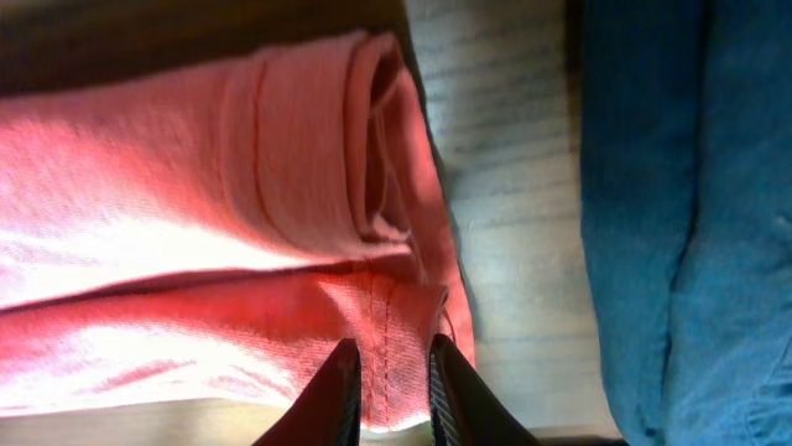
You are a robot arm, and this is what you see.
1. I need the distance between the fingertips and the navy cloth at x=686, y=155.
Distance is 7.2 cm.
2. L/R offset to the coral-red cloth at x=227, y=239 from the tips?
2.6 cm to the left or so.
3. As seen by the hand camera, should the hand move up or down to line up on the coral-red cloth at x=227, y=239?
Shift up.
